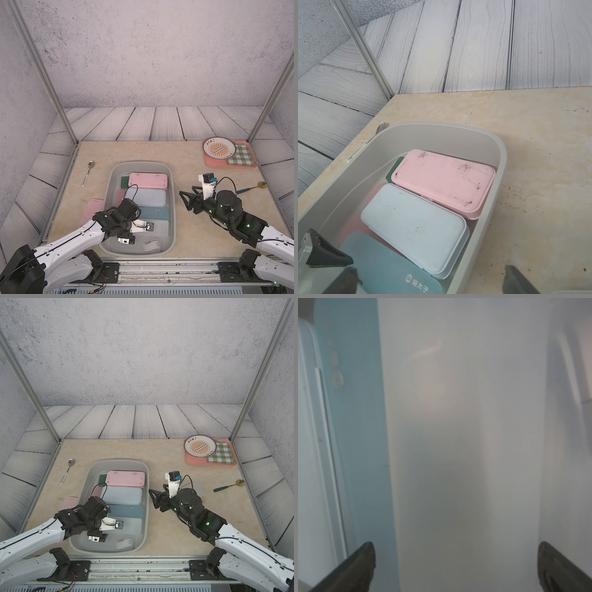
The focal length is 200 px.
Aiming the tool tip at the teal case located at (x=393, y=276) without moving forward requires 5.6 cm left and 18.7 cm down.
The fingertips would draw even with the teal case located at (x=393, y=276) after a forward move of 12.2 cm.
